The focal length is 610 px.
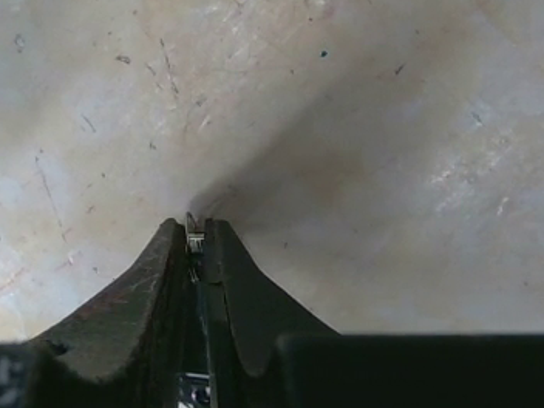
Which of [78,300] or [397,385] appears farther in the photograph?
[78,300]

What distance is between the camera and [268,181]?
0.148m

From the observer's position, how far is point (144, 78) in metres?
0.143

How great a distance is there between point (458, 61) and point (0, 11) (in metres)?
0.110

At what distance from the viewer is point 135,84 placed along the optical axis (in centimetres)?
14.4

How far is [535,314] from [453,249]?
0.080ft

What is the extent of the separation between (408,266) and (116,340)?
90 mm

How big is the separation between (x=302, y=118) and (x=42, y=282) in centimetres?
8.9

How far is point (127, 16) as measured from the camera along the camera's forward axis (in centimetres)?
13.8

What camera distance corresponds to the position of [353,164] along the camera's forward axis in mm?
143

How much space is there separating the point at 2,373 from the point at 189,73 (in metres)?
0.116

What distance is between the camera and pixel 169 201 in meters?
0.154

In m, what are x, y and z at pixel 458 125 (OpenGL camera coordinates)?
(0.041, 0.017, -0.136)

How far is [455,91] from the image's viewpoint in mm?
134

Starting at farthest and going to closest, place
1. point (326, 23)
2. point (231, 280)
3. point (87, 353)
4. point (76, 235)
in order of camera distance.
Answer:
point (76, 235) > point (326, 23) > point (231, 280) > point (87, 353)

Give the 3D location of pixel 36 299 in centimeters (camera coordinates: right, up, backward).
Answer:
(-6.8, -2.8, -17.3)

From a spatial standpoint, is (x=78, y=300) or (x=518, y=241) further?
(x=78, y=300)

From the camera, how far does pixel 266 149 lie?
14.5cm

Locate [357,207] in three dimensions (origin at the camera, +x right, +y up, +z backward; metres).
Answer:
(0.020, -0.001, -0.147)

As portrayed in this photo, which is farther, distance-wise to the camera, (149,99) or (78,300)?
(78,300)

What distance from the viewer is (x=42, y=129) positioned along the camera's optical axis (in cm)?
15.3

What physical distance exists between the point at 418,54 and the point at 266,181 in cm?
4.5

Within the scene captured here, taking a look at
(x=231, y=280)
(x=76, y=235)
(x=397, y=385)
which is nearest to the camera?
(x=397, y=385)
